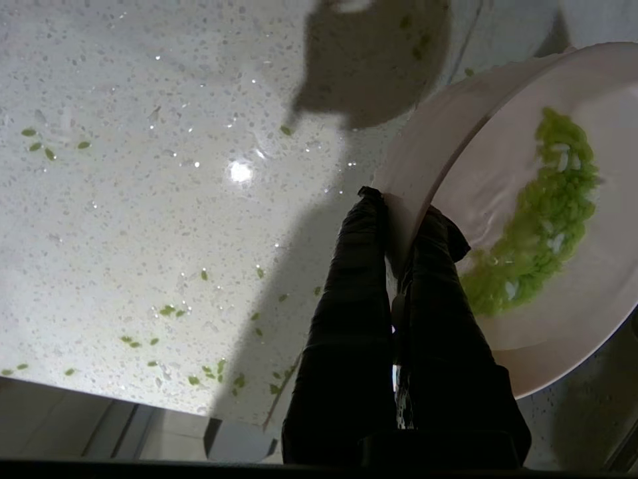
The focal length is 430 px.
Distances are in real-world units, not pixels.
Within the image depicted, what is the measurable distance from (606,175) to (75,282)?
34.0 cm

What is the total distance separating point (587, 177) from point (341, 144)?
174 millimetres

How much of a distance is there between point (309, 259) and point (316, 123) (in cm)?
10.5

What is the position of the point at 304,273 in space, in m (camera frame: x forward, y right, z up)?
(0.347, -0.011, -0.027)

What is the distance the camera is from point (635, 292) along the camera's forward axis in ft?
0.590

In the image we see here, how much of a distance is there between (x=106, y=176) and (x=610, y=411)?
34.2 centimetres

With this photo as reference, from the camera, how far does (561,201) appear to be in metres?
0.174

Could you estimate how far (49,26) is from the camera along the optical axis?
0.265 meters

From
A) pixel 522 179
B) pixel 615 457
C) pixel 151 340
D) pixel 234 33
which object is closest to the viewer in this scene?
pixel 522 179

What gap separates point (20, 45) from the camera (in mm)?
266

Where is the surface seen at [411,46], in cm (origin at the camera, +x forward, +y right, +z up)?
(29.1, 6.3, 13.0)

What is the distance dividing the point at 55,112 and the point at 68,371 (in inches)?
7.93

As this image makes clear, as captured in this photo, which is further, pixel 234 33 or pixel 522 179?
pixel 234 33

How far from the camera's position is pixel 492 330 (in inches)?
7.52

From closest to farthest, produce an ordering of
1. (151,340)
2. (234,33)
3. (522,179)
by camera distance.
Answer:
(522,179)
(234,33)
(151,340)

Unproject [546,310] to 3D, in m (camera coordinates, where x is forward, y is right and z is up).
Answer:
(0.192, 0.105, -0.032)

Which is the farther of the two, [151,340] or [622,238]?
[151,340]

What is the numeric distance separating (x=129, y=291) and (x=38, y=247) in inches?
2.62

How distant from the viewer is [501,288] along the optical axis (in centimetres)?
18.8

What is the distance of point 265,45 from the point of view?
0.283 meters

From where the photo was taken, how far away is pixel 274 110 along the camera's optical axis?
0.980 feet

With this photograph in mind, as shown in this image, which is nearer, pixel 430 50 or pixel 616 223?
pixel 616 223

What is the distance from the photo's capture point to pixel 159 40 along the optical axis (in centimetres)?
27.5
